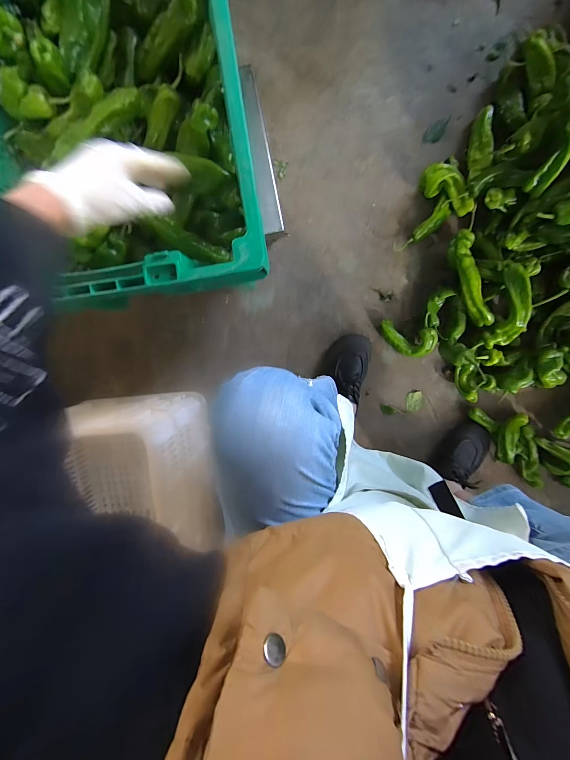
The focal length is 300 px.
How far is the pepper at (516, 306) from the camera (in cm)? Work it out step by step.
Opposite edges: (516, 263), (491, 348)
Physical span ≈ 17.5 cm
Span in the image = √((516 - 491)² + (348 - 263)²) = 89 px
Depth = focal length × physical span / span in the image = 300 × 17.5 / 89 = 59.0 cm
